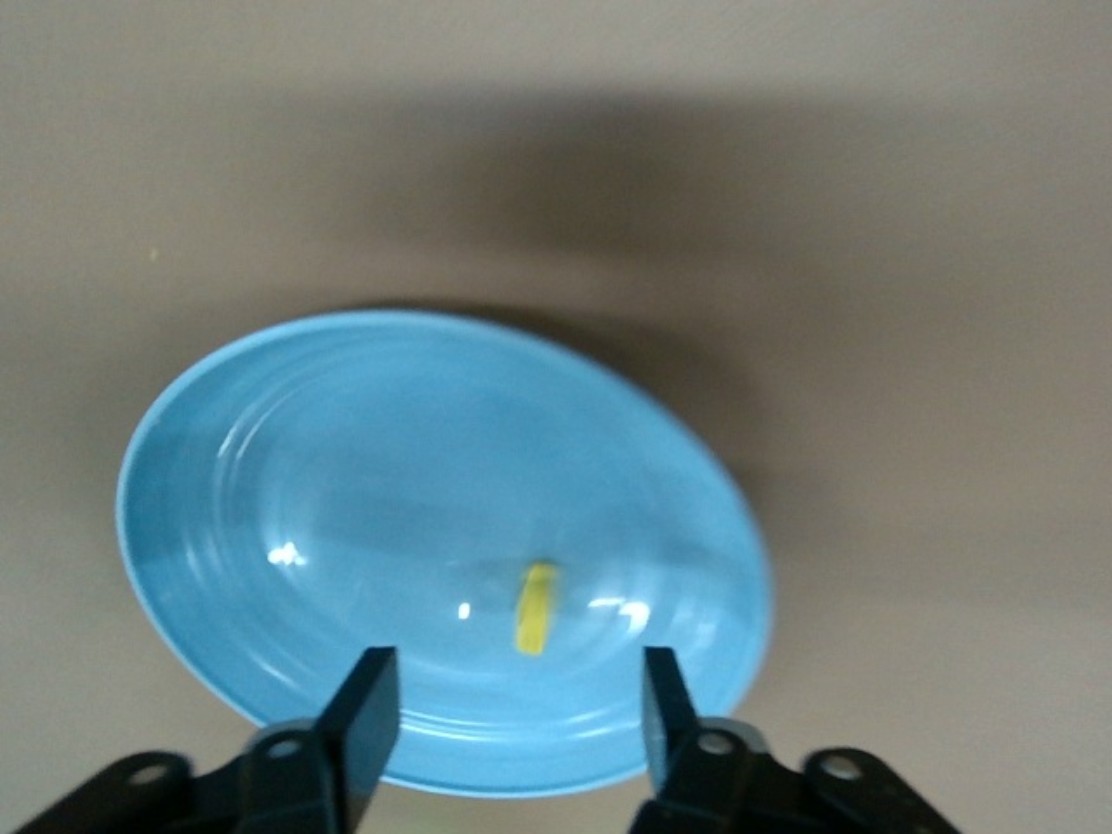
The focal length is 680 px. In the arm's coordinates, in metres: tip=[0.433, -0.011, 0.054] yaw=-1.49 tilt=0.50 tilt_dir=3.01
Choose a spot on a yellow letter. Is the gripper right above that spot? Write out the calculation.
Yellow letter: at (536, 608)
Going straight down, the gripper lands at: (547, 525)
Gap right in the image ~ -0.003 m
Gap up in the image ~ -0.029 m
Image right, in the arm's axes = (cos(yaw), sin(yaw)) = (cos(-1.49), sin(-1.49)) = (0.081, -0.997)
Image up, in the arm's axes = (-sin(yaw), cos(yaw)) = (0.997, 0.081)
Move = gap right * image right + gap up * image up = -0.003 * (0.081, -0.997) + (-0.029) * (0.997, 0.081) = (-0.029, 0.001) m
New position = tip + move = (0.433, -0.011) + (-0.029, 0.001) = (0.404, -0.010) m
Distance to move = sqrt((-0.029)**2 + 0.001**2) = 0.029 m
Lined up (within 0.02 m)? 0.029 >= 0.02, so no
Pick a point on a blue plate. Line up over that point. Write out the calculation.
Blue plate: at (384, 471)
Going straight down, the gripper lands at: (547, 525)
Gap right in the image ~ -0.050 m
Gap up in the image ~ 0.017 m
Image right, in the arm's axes = (cos(yaw), sin(yaw)) = (cos(-1.49), sin(-1.49)) = (0.081, -0.997)
Image up, in the arm's axes = (-sin(yaw), cos(yaw)) = (0.997, 0.081)
Move = gap right * image right + gap up * image up = -0.050 * (0.081, -0.997) + 0.017 * (0.997, 0.081) = (0.013, 0.051) m
New position = tip + move = (0.433, -0.011) + (0.013, 0.051) = (0.446, 0.040) m
Distance to move = sqrt(0.013**2 + 0.051**2) = 0.053 m
Lined up to begin with (within 0.02 m)? 0.053 >= 0.02, so no
